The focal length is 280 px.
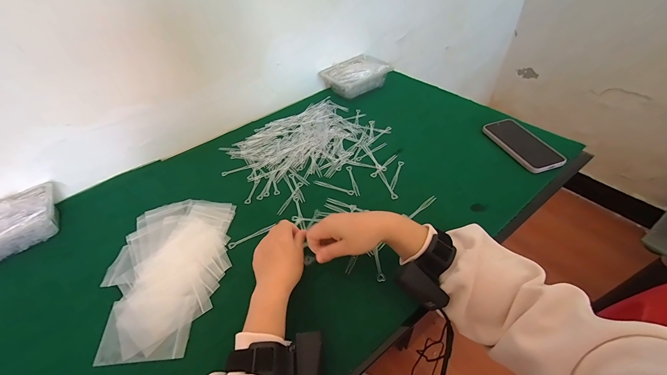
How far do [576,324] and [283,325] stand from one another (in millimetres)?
312

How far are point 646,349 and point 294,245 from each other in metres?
0.365

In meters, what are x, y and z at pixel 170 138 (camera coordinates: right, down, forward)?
(-0.380, -0.114, 0.662)

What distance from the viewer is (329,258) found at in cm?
39.8

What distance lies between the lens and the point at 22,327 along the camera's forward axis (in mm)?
497

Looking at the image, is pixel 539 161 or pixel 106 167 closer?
pixel 539 161

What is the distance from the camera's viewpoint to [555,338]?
0.293 meters

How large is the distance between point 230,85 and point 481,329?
2.309 feet

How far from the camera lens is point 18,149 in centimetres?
55.2

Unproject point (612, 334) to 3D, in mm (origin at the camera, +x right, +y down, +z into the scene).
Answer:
(266, 141, 270)

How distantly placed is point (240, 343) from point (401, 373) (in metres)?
0.851

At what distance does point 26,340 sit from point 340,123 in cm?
72.8

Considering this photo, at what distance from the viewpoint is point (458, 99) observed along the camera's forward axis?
28.59 inches

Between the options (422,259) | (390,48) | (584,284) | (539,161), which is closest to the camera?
(422,259)

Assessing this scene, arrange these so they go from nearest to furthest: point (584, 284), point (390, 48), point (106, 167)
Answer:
1. point (106, 167)
2. point (390, 48)
3. point (584, 284)

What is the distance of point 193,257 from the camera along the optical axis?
45.1 cm

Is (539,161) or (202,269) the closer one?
(202,269)

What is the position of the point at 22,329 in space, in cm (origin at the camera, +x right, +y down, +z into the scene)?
(-54.5, 24.9, 49.7)

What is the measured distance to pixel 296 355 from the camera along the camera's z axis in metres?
0.319

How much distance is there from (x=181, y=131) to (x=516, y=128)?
0.753 meters

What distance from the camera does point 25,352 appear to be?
0.486 metres

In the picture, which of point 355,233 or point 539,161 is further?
point 539,161

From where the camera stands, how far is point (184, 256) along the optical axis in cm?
45.2
